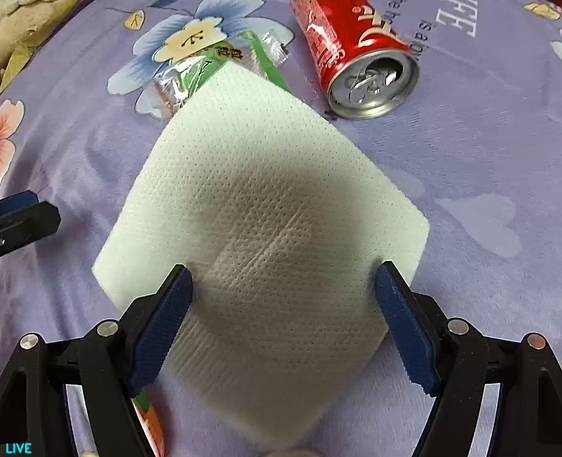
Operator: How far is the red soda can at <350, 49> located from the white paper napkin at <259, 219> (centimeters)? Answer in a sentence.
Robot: They're about 8.9 cm apart.
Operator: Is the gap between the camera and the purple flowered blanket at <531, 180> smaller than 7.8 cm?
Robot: nope
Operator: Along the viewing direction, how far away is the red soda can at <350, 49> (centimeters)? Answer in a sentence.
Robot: The red soda can at <350, 49> sits about 11.9 cm away.
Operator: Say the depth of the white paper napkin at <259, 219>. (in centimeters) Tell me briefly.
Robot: Close to 12.2 cm.
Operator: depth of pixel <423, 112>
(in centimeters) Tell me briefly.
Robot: 16.0 cm or so.
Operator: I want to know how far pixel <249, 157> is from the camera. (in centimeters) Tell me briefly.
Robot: Maybe 12.3 cm.
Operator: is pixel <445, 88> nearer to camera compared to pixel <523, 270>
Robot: nope
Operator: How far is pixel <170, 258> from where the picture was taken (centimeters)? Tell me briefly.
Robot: Around 12.6 cm.
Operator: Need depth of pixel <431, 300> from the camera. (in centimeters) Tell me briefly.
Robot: About 8.9 cm.
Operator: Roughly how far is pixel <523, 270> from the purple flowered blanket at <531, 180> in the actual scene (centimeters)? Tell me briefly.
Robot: Close to 5.7 cm.
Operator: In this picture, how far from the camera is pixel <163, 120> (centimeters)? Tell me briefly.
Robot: Roughly 19.0 cm from the viewpoint.
